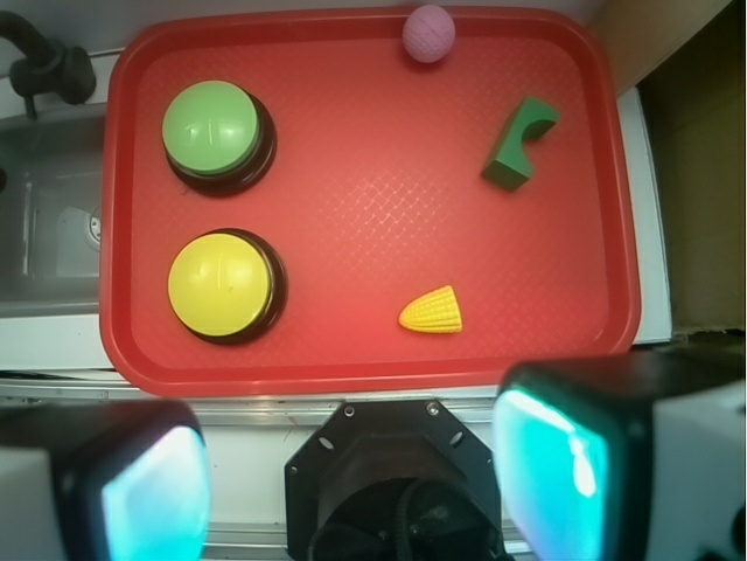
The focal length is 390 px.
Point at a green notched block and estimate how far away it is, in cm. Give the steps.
Location: (516, 144)
Edges: (500, 186), (542, 102)
Apparent span = sqrt((542 - 500)**2 + (186 - 102)**2) = 94 px
Actual span ~ 7.2 cm
Distance = focal length * actual span / apparent span = 390 * 7.2 / 94 = 29.9 cm
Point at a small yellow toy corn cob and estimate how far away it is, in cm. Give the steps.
Location: (431, 311)
Edges: (400, 322), (459, 307)
Apparent span = sqrt((459 - 400)**2 + (322 - 307)**2) = 61 px
Actual span ~ 4.5 cm
Distance = focal length * actual span / apparent span = 390 * 4.5 / 61 = 28.8 cm
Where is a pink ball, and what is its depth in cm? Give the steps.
Location: (428, 33)
Edges: (402, 34), (455, 34)
Apparent span = 455 - 402 = 53 px
Actual span ~ 4.3 cm
Distance = focal length * actual span / apparent span = 390 * 4.3 / 53 = 31.6 cm
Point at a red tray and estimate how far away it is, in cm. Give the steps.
Location: (350, 368)
Edges: (103, 211), (627, 187)
Apparent span = sqrt((627 - 103)**2 + (211 - 187)**2) = 525 px
Actual span ~ 41.2 cm
Distance = focal length * actual span / apparent span = 390 * 41.2 / 525 = 30.6 cm
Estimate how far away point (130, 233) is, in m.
0.301
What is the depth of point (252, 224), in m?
0.304
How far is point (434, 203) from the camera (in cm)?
30.6
